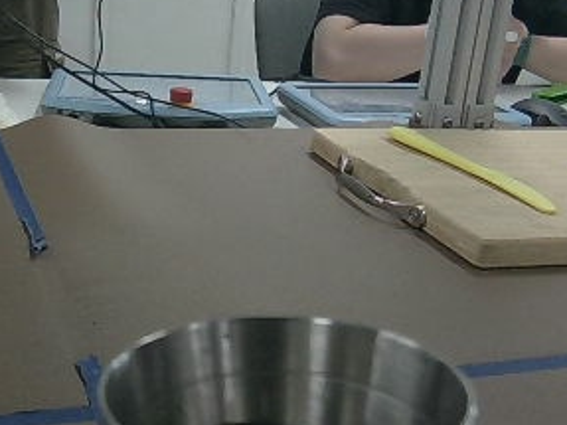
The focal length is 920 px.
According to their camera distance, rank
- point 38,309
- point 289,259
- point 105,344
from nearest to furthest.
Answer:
point 105,344 < point 38,309 < point 289,259

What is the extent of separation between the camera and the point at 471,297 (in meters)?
0.480

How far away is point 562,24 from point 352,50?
1.563 feet

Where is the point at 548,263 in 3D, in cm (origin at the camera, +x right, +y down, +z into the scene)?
(14.7, 2.9, 52.9)

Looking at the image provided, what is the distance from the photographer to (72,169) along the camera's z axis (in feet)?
2.025

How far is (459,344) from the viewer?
1.397ft

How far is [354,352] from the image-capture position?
0.218 meters

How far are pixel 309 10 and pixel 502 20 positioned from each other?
117.2 cm

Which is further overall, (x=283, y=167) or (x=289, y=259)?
(x=283, y=167)

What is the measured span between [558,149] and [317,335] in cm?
55.8

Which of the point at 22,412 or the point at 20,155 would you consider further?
the point at 20,155

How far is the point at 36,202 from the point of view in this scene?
545mm

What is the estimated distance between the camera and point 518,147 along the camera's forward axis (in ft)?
2.362

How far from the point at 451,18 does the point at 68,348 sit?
504mm

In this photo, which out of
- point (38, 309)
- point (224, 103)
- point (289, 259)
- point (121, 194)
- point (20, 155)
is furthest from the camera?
point (224, 103)

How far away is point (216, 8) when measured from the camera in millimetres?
2713

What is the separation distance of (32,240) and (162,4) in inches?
88.93

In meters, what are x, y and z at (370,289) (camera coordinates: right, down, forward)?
(0.044, 0.040, 0.477)

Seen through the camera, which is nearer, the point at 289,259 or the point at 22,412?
the point at 22,412

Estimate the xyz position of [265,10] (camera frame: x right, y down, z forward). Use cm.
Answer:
(-3.8, -42.3, 193.2)

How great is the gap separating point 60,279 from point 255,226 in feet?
0.465

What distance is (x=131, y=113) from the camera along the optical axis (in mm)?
1109

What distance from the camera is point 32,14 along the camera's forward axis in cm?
161.0
